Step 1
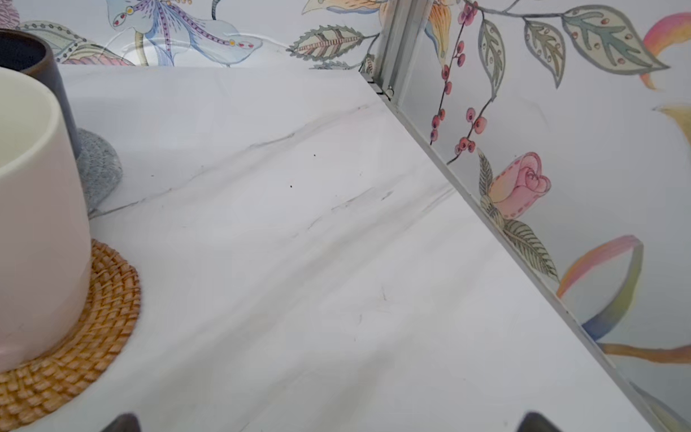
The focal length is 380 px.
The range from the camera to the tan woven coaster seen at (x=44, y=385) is 16 cm.
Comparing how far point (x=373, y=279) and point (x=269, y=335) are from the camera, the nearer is point (x=269, y=335).
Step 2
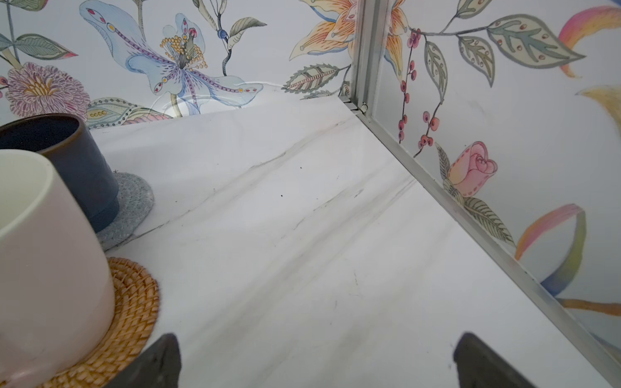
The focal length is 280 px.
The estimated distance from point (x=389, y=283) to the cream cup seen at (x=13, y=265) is 21 cm.
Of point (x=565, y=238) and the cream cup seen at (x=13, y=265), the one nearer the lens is the cream cup seen at (x=13, y=265).
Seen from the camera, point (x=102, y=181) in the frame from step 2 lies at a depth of 23 cm.
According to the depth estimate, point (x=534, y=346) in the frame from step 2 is 18 cm from the camera.
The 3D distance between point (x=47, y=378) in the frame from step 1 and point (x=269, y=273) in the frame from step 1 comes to 12 cm.
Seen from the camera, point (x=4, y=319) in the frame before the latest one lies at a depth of 13 cm.
